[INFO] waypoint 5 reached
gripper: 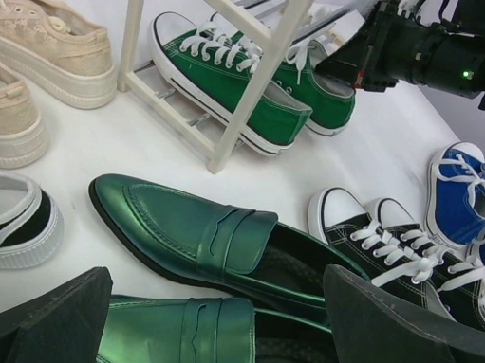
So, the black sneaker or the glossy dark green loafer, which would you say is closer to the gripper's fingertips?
glossy dark green loafer
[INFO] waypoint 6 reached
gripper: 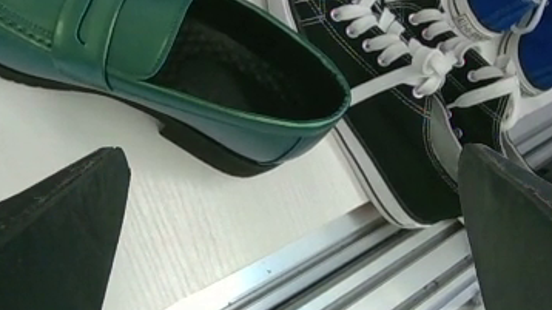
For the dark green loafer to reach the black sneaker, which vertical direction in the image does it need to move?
down
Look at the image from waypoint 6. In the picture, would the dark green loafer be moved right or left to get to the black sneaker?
right
